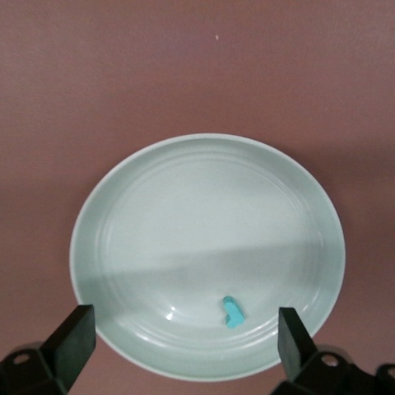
is the spot at (35, 346) more distant from the lens than the round mint-green plate seen at (133, 214)
Yes.
What's the range from the camera to the spot at (97, 329)? Round it.
About 25 cm.
Is the spot at (69, 90) at a shallower depth than the spot at (267, 295)?
Yes.
I need the actual distance from the spot at (69, 90) to the spot at (267, 295), not the on-screen one. Round it.
About 22 cm.
Quick one: depth of the spot at (101, 244)? Round it.
About 24 cm.
what is distance of the spot at (336, 193) to the camera
Round it.
About 24 cm.
